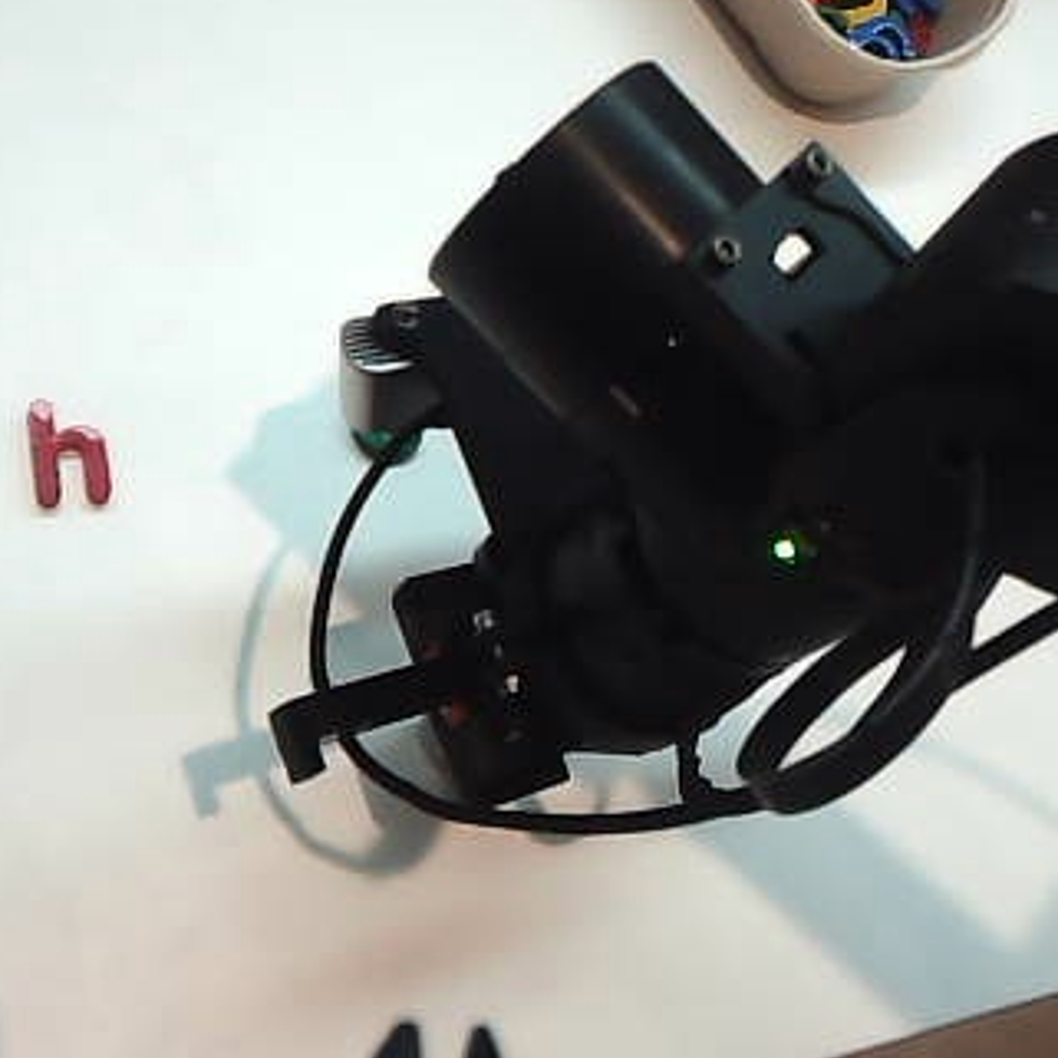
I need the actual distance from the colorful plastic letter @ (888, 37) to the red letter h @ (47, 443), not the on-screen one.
about 362 mm
